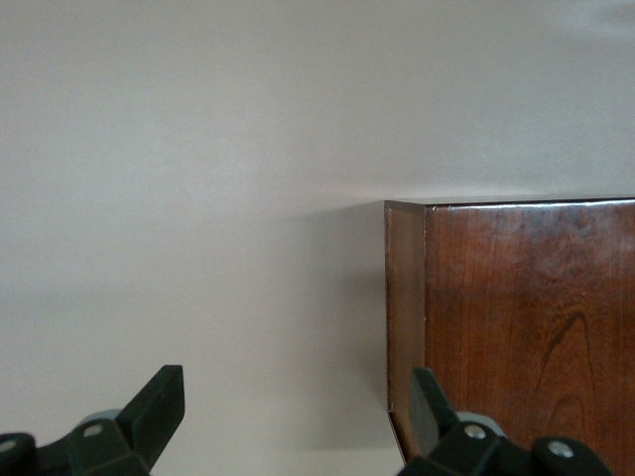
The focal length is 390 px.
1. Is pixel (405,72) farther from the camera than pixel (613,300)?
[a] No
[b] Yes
[b]
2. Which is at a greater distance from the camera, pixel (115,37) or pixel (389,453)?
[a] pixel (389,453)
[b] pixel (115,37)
[a]
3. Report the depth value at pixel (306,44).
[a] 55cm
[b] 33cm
[a]
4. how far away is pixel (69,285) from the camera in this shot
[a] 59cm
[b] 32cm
[a]
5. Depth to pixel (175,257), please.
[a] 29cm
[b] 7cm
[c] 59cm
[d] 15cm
[c]
